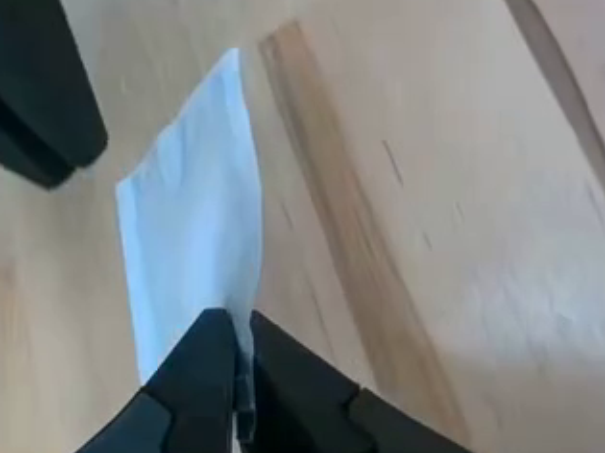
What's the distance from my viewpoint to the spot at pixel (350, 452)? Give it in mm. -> The spot at pixel (350, 452) lies at roughly 64 millimetres from the camera.
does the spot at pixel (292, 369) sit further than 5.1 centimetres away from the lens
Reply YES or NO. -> YES.
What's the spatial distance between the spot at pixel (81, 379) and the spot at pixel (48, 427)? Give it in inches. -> The 3D distance between the spot at pixel (81, 379) and the spot at pixel (48, 427) comes to 0.7 inches.
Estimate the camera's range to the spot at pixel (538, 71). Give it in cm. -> In this image, the depth of the spot at pixel (538, 71) is roughly 10.8 centimetres.
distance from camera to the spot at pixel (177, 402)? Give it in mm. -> The spot at pixel (177, 402) is at a depth of 70 millimetres.
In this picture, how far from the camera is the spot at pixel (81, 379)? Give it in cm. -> The range from the camera to the spot at pixel (81, 379) is 14.6 centimetres.
